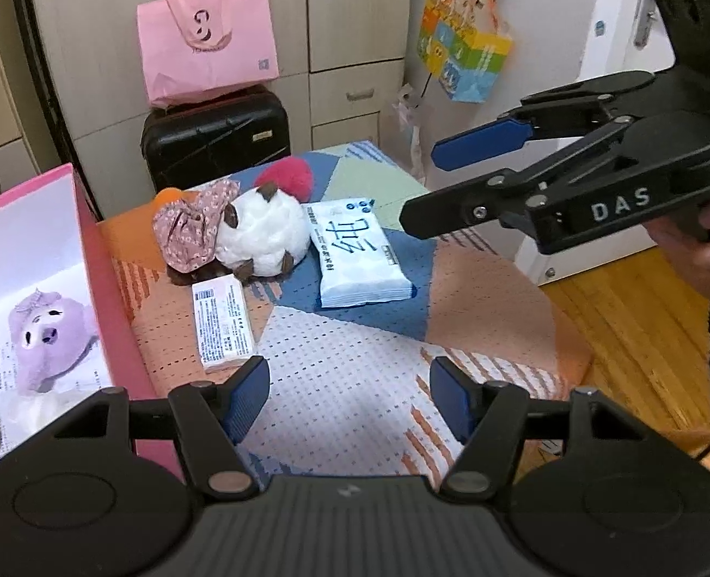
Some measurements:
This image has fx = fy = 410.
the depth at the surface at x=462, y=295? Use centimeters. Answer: 34.0 cm
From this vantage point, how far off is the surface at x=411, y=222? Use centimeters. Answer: 16.5 cm
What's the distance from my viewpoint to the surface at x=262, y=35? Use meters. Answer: 0.779 m
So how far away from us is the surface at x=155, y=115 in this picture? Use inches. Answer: 33.0 in
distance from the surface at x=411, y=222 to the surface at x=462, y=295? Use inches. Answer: 7.5 in
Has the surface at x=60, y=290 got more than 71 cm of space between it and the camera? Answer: nope
